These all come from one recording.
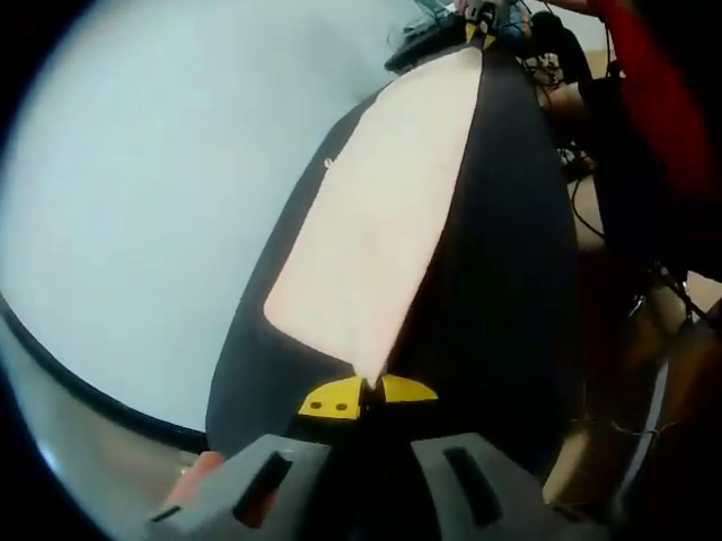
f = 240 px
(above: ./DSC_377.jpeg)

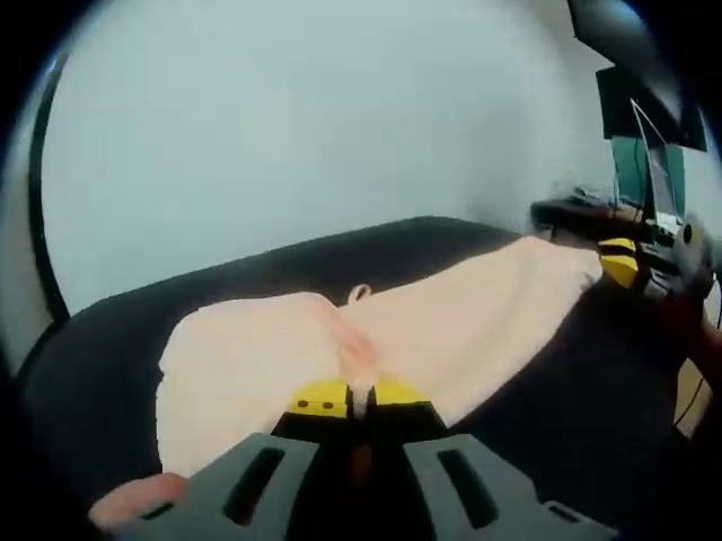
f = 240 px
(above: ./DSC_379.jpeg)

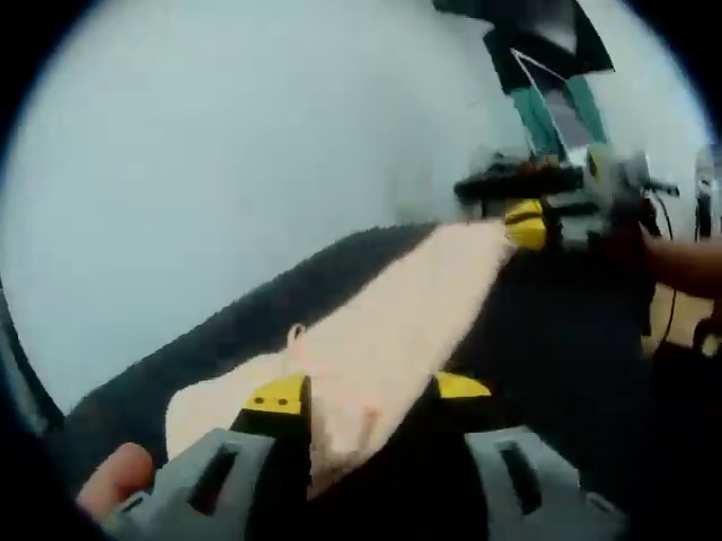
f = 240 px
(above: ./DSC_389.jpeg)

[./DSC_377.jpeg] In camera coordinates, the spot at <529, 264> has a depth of 0.124 m.
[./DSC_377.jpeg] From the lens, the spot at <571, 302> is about 0.095 m away.
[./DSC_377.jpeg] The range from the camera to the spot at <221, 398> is 0.431 m.
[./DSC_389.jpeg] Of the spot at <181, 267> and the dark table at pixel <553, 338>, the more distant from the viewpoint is the spot at <181, 267>.
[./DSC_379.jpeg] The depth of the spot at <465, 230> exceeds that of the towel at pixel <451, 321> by 0.315 m.
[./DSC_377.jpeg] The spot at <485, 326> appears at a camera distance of 0.131 m.
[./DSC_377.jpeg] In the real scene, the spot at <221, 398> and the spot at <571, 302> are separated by 0.634 m, point to point.
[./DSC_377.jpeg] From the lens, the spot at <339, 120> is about 0.837 m away.
